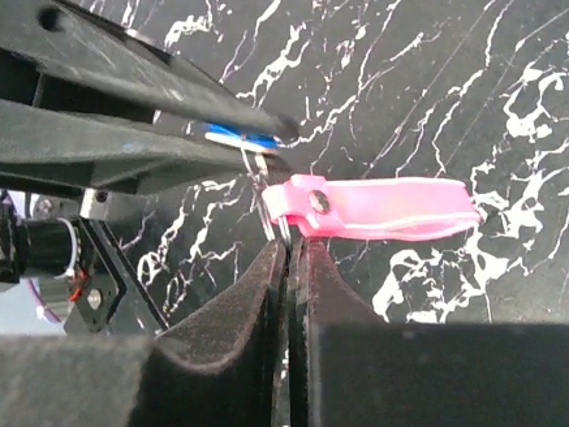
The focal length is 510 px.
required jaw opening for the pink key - 1.9 cm.
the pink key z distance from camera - 16.8 cm.
